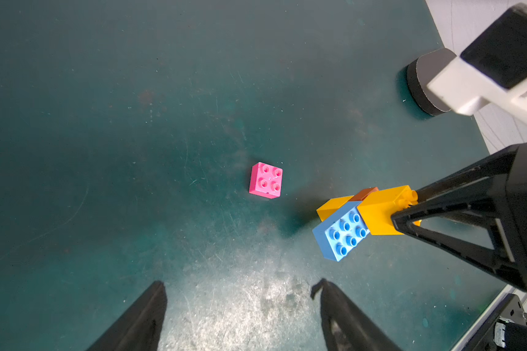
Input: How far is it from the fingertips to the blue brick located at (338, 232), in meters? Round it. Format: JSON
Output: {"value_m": 0.14}
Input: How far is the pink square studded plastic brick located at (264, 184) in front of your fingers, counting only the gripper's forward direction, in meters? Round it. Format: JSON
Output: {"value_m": 0.14}
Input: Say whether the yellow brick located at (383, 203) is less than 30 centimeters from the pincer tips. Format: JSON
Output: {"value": true}
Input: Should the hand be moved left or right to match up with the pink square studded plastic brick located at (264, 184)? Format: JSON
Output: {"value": "right"}
